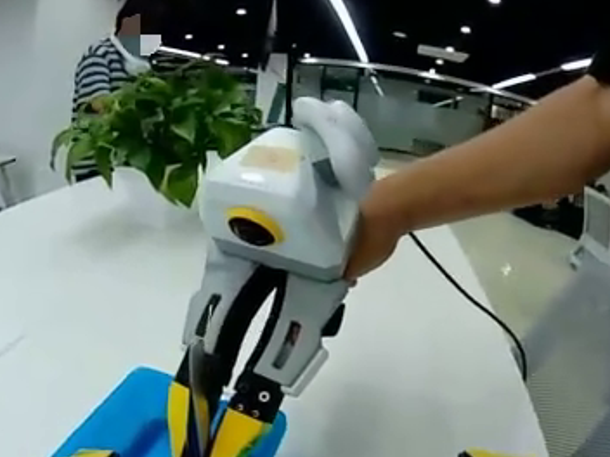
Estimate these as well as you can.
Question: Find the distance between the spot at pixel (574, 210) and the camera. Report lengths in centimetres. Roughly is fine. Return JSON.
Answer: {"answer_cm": 382}

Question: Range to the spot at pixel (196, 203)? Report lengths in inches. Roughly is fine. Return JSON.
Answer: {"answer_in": 34}

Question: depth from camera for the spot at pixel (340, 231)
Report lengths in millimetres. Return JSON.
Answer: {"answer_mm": 173}

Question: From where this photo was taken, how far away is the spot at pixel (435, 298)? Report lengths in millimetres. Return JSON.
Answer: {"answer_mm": 517}

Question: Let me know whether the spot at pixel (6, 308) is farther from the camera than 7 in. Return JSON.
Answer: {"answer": true}

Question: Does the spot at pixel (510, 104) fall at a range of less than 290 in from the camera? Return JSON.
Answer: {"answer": true}

